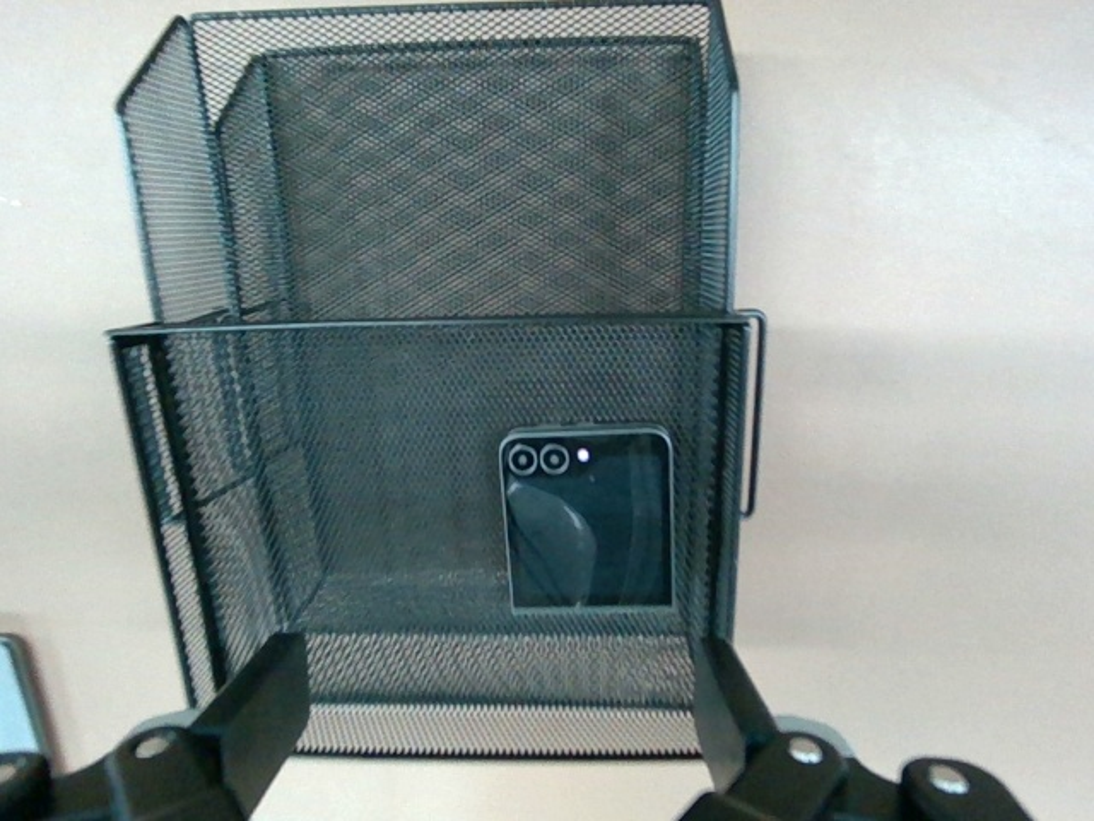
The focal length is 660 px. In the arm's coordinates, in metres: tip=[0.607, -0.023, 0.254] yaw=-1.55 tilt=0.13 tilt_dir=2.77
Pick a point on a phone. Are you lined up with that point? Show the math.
Phone: pixel (587, 488)
Where the gripper would land: (536, 489)
Error right in the image ~ 0.022 m
Error up in the image ~ 0.001 m
Image right, in the arm's axes = (cos(yaw), sin(yaw)) = (cos(-1.55), sin(-1.55)) = (0.021, -1.000)
Image up, in the arm's axes = (-sin(yaw), cos(yaw)) = (1.000, 0.021)
Move = error right * image right + error up * image up = 0.022 * (0.021, -1.000) + 0.001 * (1.000, 0.021) = (0.001, -0.022) m
New position = tip + move = (0.607, -0.023) + (0.001, -0.022) = (0.608, -0.045) m
Length of the move = sqrt(0.001**2 + (-0.022)**2) = 0.022 m
Lined up (within 0.02 m)? 0.022 >= 0.02, so no
